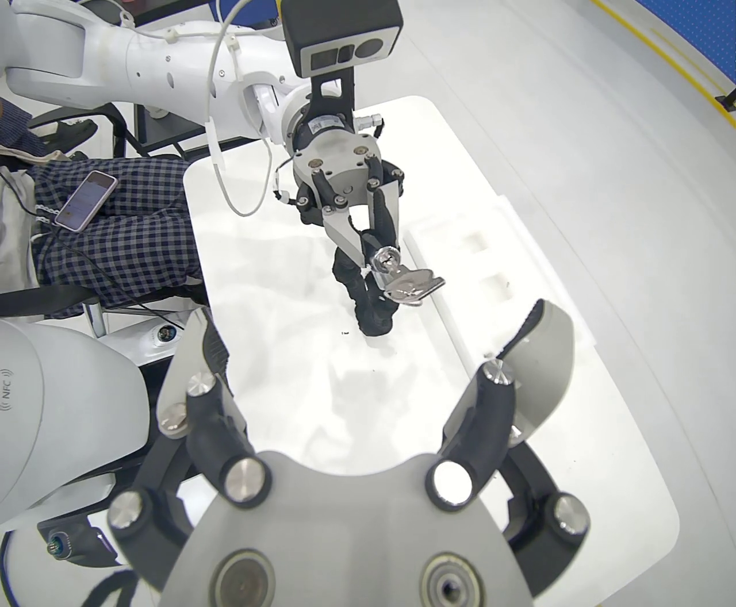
The camera sees the spot at pixel (583, 196) at a depth of 126.3 cm.
Between the spot at pixel (559, 452) and the spot at pixel (494, 76), the one closer to the camera is the spot at pixel (559, 452).
The spot at pixel (276, 250) lies at roughly 52.5 cm from the camera.
The depth at the spot at pixel (79, 300) is 51.6 cm.
The depth at the spot at pixel (157, 355) is 71.6 cm.
